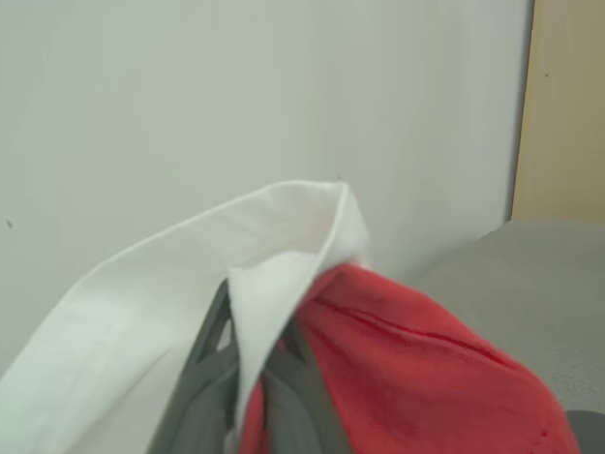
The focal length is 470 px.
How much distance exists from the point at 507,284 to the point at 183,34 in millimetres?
754

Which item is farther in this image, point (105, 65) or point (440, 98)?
point (440, 98)

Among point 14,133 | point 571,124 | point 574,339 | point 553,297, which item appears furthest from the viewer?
point 571,124

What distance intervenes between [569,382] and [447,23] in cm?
71.1

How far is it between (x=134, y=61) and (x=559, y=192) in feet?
3.47

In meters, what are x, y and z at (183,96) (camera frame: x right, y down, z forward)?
(-0.154, -0.170, 0.613)

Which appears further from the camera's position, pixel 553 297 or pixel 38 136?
pixel 553 297

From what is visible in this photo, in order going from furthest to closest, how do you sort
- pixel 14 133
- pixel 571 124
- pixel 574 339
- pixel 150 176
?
pixel 571 124 → pixel 574 339 → pixel 150 176 → pixel 14 133

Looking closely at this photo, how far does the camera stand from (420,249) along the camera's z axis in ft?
3.51

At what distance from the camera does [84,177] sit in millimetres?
519

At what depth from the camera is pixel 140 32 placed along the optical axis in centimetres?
55.0

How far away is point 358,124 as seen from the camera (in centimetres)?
87.8

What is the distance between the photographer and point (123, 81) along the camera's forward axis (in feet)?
1.78

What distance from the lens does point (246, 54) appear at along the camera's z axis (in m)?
0.69

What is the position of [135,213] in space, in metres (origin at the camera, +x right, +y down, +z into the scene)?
(-0.211, -0.018, 0.578)

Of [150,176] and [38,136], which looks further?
[150,176]

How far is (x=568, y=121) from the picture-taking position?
117.5 cm

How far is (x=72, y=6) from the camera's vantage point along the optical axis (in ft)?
1.58

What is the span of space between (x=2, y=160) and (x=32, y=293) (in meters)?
0.15

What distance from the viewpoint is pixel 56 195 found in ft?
1.62

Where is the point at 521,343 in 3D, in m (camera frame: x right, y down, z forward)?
(0.328, 0.176, 0.723)

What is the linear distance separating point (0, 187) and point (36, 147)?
0.06 m

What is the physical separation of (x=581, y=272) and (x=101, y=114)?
0.97m
